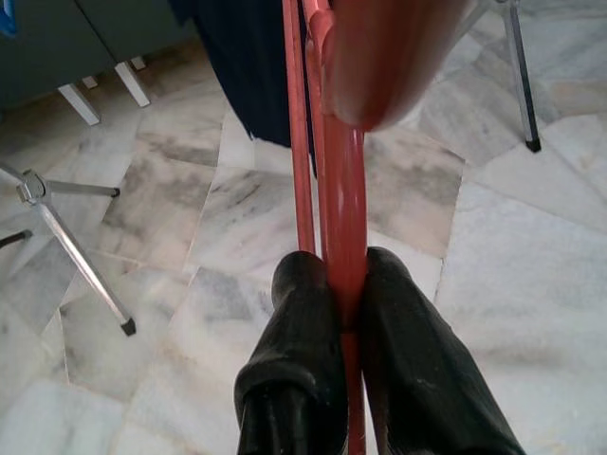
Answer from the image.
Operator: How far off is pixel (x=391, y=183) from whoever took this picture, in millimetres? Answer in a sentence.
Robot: Looking through the camera, pixel (x=391, y=183) is about 978 mm away.
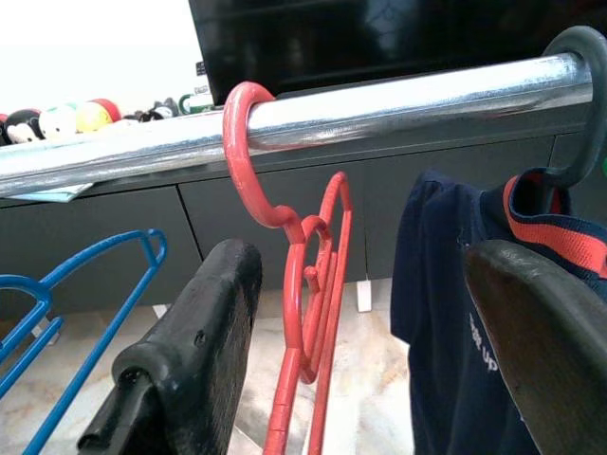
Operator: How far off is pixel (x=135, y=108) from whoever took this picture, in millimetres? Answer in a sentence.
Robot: Looking through the camera, pixel (x=135, y=108) is about 1112 mm away.
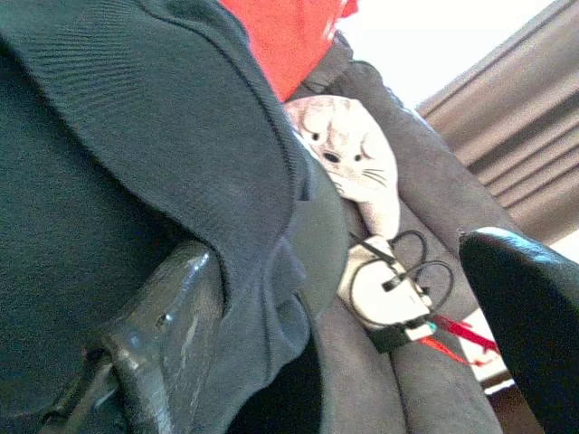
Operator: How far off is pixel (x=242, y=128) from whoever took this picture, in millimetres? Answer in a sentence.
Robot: Looking through the camera, pixel (x=242, y=128) is about 124 mm away.
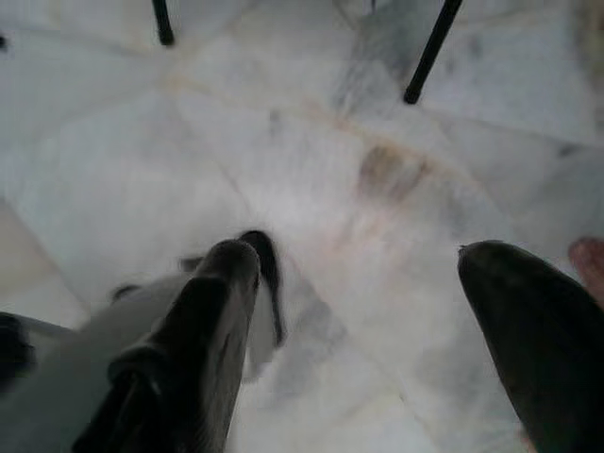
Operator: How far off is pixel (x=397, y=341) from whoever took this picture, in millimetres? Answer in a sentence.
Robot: Looking through the camera, pixel (x=397, y=341) is about 600 mm away.
